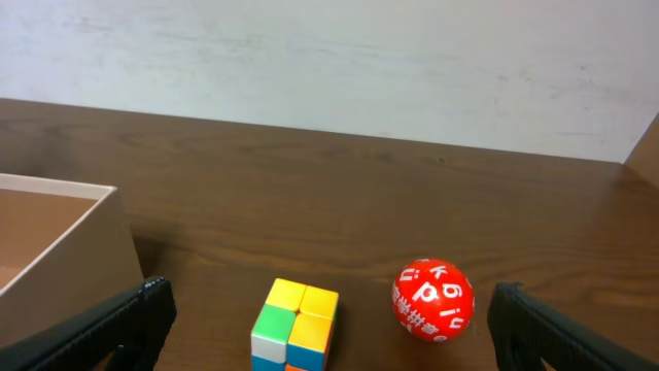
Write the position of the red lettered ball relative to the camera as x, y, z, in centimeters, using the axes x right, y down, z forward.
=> 7.8, 8.4, 24.1
